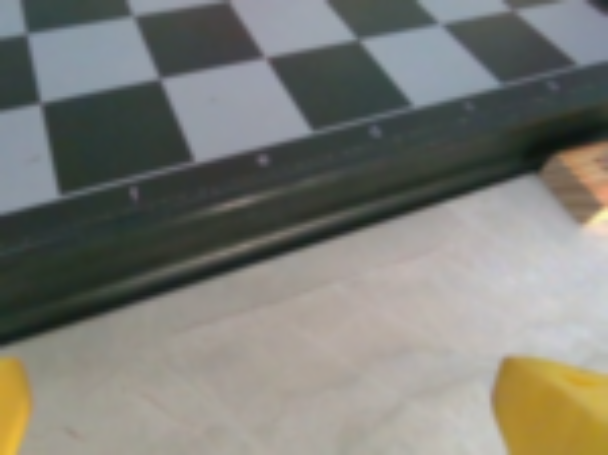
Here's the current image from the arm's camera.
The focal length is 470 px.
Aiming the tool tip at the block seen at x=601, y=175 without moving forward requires 13.7 centimetres right and 0.5 centimetres up.
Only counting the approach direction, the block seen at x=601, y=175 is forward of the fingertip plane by 10.3 centimetres.
